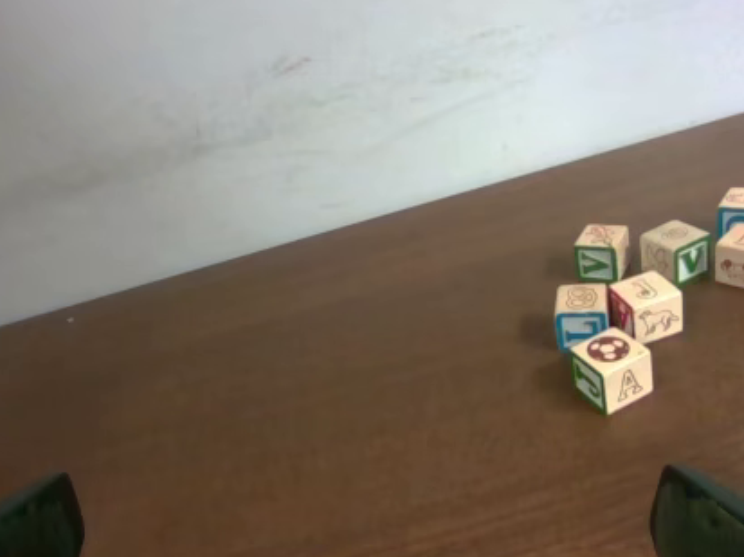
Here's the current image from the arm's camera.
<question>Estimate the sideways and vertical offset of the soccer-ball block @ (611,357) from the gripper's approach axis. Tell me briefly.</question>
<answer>Go 12.8 cm to the right and 9.4 cm down.</answer>
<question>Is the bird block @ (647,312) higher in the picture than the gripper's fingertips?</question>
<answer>Yes.</answer>
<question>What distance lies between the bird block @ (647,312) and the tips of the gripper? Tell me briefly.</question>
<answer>Roughly 29.5 cm.</answer>
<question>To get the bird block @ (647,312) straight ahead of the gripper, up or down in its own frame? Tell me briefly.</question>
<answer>You'd move down.</answer>
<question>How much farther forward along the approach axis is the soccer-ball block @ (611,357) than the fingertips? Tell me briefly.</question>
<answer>Close to 19.2 cm.</answer>
